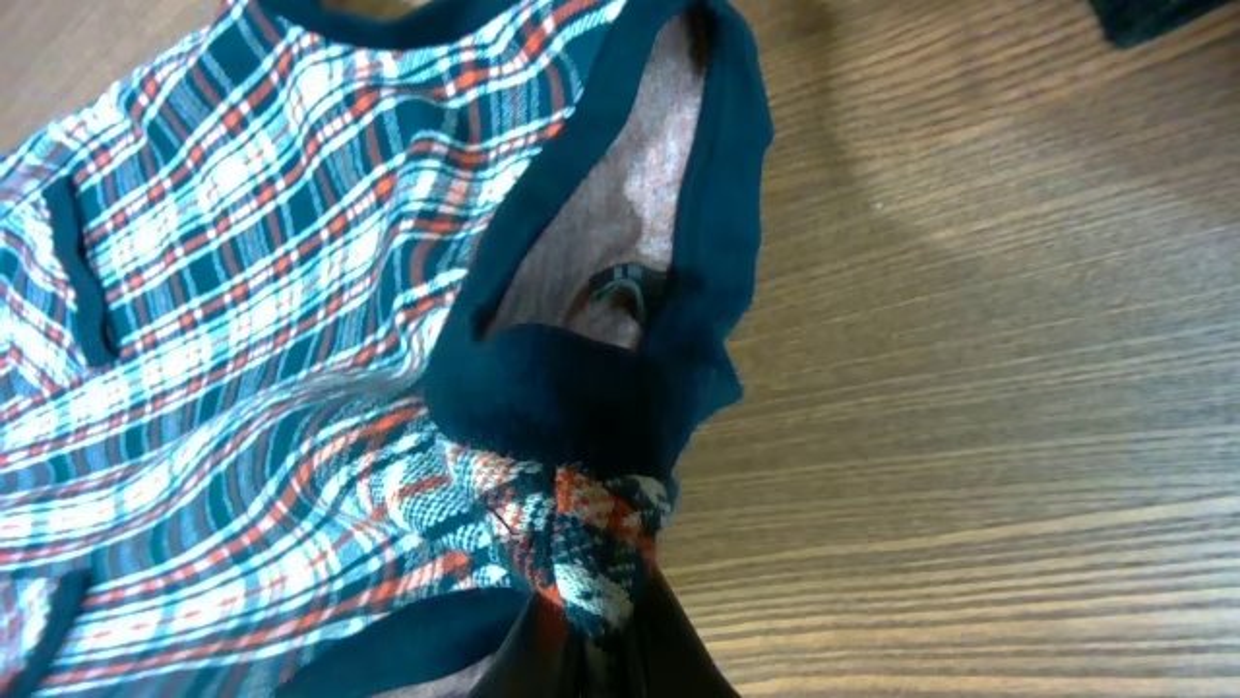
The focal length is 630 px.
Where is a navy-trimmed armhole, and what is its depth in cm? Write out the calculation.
Position in the image: (59, 194)
Edges: (58, 180), (100, 366)
Size in the image = √((100 − 58)² + (366 − 180)²) = 191 px
Physical size ≈ 10.6 cm
Distance from the camera = focal length × physical size / size in the image = 630 × 10.6 / 191 = 35.0 cm
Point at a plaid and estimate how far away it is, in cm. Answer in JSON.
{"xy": [247, 187], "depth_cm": 29.2}
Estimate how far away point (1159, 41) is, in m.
0.17
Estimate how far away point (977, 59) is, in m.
0.18
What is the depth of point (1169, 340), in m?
0.17
